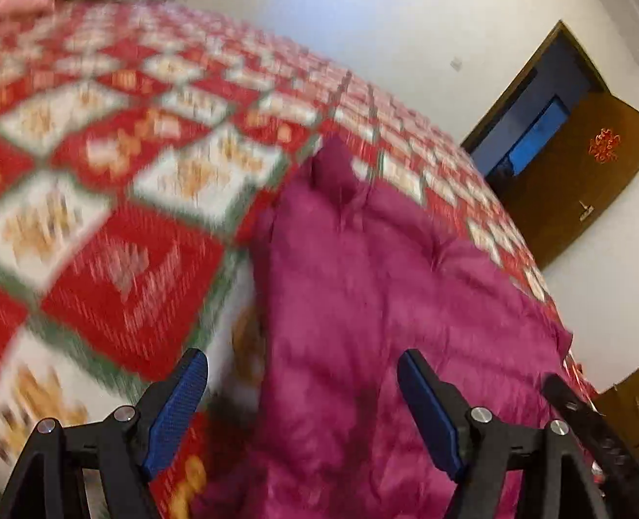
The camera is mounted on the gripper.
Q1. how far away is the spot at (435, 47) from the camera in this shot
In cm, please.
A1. The camera is 162.8 cm from the spot at (435, 47).

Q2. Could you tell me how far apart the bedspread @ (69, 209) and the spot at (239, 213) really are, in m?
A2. Around 0.117 m, point to point.

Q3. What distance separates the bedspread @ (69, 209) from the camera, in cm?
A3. 13.2 cm, roughly.

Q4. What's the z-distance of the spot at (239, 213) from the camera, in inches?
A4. About 8.0 in from the camera.

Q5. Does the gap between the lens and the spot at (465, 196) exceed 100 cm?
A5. No

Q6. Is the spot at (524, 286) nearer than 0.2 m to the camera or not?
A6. No

